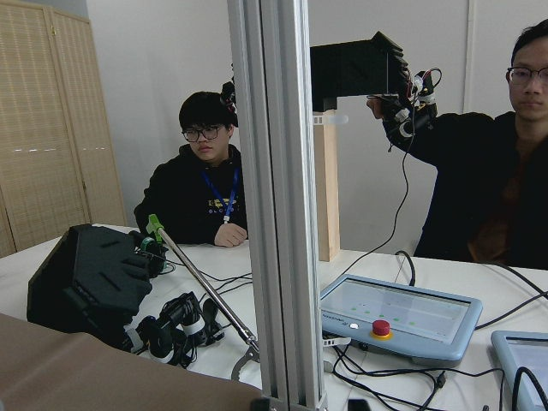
For the log: distance between the point at x=6, y=383 and the point at x=20, y=114? (in metres) No need to be exact. Digits only. -> 1.7
For the log: distance between the point at x=184, y=53 and the point at x=276, y=363? (in metres) No need to be exact. Digits only. -> 2.5
For the log: distance between the point at x=443, y=139 and the point at x=35, y=31? (in metres) No need to be exact. Digits only. -> 1.9
Which is the more faraway one, the point at x=276, y=363 or the point at x=6, y=383? -> point at x=6, y=383
Given the point at x=445, y=213 and the point at x=20, y=114, return the one farther from the camera. -> point at x=20, y=114
I'd like to know which is nearer the camera: the point at x=443, y=139 or the point at x=184, y=53. -> point at x=443, y=139
